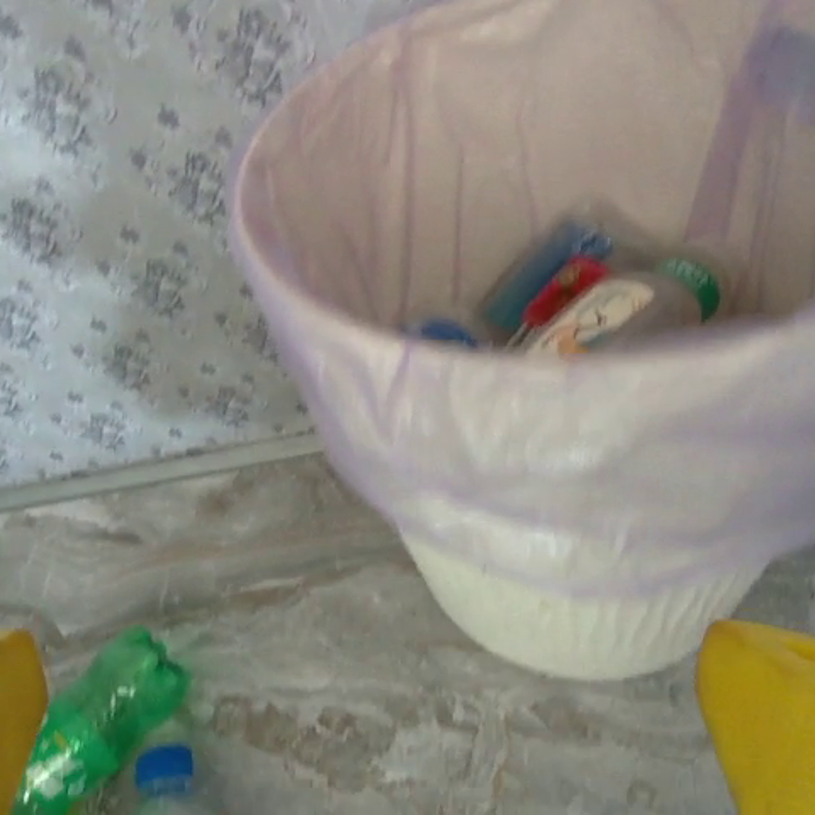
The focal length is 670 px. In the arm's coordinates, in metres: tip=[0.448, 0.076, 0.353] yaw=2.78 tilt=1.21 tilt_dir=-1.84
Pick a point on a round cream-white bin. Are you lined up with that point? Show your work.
Round cream-white bin: pixel (590, 508)
Going straight down, the gripper lands: below the image
Gap right in the image: about 0.047 m
Gap up in the image: about 0.073 m
Image right, in the arm's axes = (cos(yaw), sin(yaw)) = (cos(2.78), sin(2.78)) = (-0.935, 0.354)
Image up, in the arm's axes = (-sin(yaw), cos(yaw)) = (-0.354, -0.935)
Move = gap right * image right + gap up * image up = 0.047 * (-0.935, 0.354) + 0.073 * (-0.354, -0.935) = (-0.070, -0.052) m
New position = tip + move = (0.448, 0.076) + (-0.070, -0.052) = (0.378, 0.024) m
Length of the move = sqrt((-0.070)^2 + (-0.052)^2) = 0.087 m
Lined up (within 0.02 m)? 0.087 >= 0.02, so no
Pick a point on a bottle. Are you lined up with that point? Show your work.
Bottle: pixel (129, 688)
Going straight down, the gripper lands: below the image
Gap right in the image: about -0.215 m
Gap up in the image: about 0.113 m
Image right, in the arm's axes = (cos(yaw), sin(yaw)) = (cos(2.78), sin(2.78)) = (-0.935, 0.354)
Image up, in the arm's axes = (-sin(yaw), cos(yaw)) = (-0.354, -0.935)
Move = gap right * image right + gap up * image up = -0.215 * (-0.935, 0.354) + 0.113 * (-0.354, -0.935) = (0.161, -0.182) m
New position = tip + move = (0.448, 0.076) + (0.161, -0.182) = (0.609, -0.106) m
Length of the move = sqrt(0.161^2 + (-0.182)^2) = 0.243 m
Lined up (within 0.02 m)? 0.243 >= 0.02, so no
